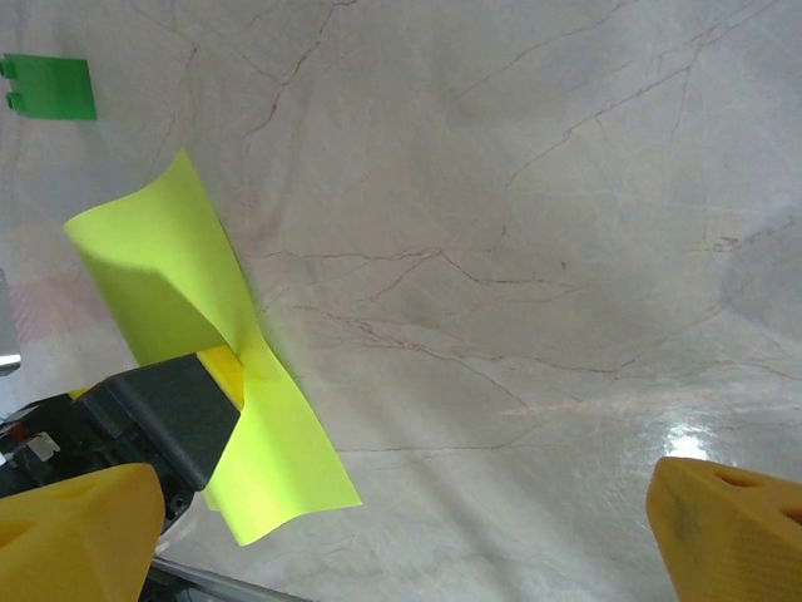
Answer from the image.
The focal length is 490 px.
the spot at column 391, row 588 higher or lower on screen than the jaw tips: lower
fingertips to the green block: 11.5 inches
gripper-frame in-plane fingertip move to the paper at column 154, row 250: left 5.4 inches and down 0.9 inches
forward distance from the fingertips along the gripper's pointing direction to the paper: 7.5 inches
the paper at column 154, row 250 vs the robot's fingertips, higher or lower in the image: higher
